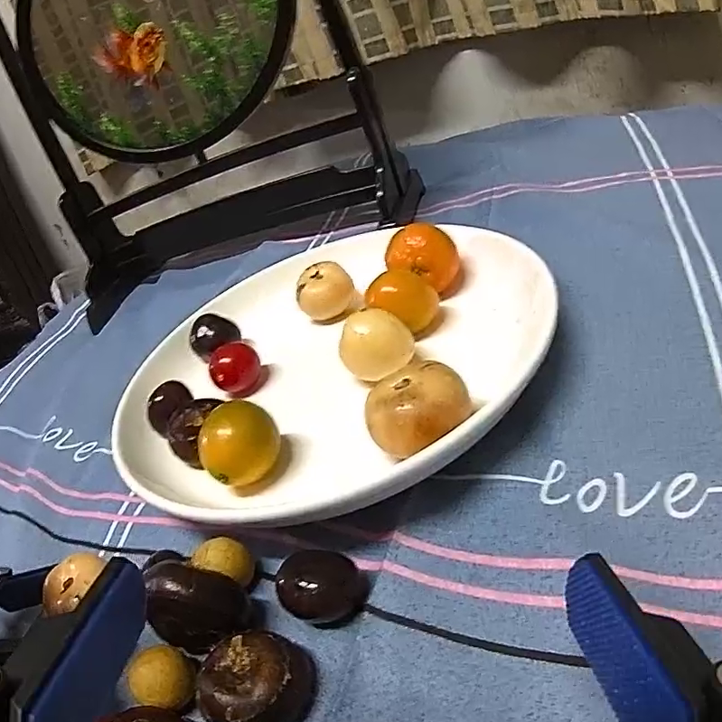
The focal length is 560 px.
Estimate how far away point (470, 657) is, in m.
0.167
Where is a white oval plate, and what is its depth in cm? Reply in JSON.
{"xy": [494, 326], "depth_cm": 29.1}
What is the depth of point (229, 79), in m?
0.416
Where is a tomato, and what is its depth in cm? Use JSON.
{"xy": [233, 363], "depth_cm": 31.3}
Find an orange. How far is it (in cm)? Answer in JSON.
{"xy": [424, 249], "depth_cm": 31.6}
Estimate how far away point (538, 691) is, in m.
0.149
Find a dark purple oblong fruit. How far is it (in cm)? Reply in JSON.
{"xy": [254, 681], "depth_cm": 16.8}
